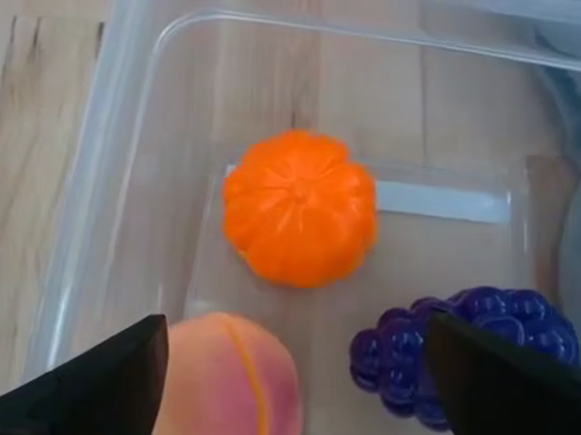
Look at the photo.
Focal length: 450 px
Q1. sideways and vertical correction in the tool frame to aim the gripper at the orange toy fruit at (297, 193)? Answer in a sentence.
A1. You'd move 0.4 cm right and 2.6 cm up.

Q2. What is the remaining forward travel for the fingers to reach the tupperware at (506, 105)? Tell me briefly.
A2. About 10.3 cm, forward only.

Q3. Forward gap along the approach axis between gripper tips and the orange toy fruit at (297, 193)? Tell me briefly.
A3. 3.7 cm forward.

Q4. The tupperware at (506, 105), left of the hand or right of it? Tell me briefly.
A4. right

